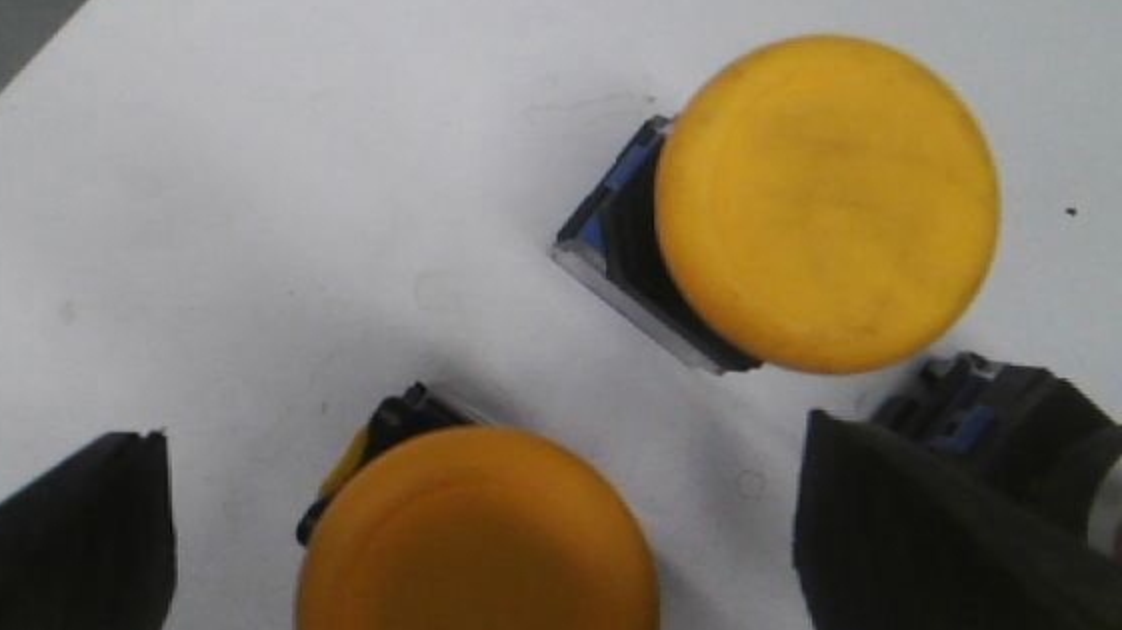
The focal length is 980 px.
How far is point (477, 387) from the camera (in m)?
0.183
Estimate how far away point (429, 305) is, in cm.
18.3
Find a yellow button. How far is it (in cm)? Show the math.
Position in the image: (479, 599)
Opposite edges: (297, 608), (657, 608)
Size in the image = 657 − 297 = 360 px
True size ≈ 3.8 cm
Depth = focal length × true size ÷ size in the image = 980 × 3.8 ÷ 360 = 10.3 cm
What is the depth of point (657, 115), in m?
0.189
